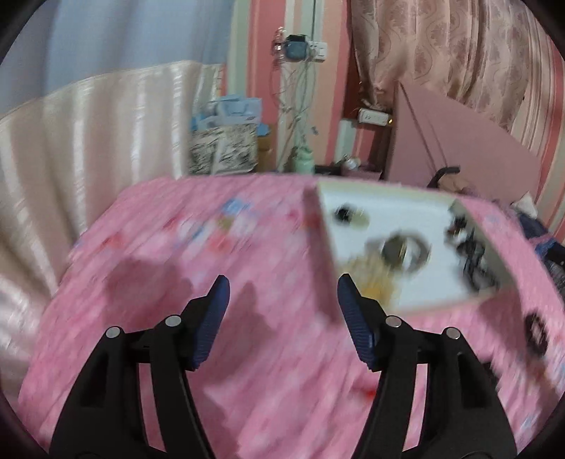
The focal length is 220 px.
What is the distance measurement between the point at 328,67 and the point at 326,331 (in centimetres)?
97.8

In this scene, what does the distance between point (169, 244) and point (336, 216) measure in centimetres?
23.0

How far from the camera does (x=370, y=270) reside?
0.706 ft

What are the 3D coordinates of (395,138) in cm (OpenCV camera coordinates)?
(50.6, -39.0, 82.4)

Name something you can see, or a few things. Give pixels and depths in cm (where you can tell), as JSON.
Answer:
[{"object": "black cord", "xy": [347, 215]}, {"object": "shallow white box", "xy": [385, 205], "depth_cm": 35.7}, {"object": "yellowish bracelet", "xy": [370, 279]}]

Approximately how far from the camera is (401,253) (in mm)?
222

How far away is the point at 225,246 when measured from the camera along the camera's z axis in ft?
0.843

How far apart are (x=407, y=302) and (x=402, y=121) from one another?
0.885 metres

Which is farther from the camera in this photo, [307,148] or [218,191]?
[307,148]

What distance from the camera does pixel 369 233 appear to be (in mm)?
300

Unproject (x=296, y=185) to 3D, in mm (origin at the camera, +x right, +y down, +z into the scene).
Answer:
(25, -72, 383)

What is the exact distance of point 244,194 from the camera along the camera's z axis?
0.341 metres

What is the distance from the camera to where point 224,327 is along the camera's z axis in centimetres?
18.3

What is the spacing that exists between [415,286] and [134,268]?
34.0 cm

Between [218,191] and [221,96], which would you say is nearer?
[218,191]

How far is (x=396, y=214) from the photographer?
339 mm

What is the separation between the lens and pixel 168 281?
20.7 cm

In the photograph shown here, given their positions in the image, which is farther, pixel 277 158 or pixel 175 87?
pixel 277 158
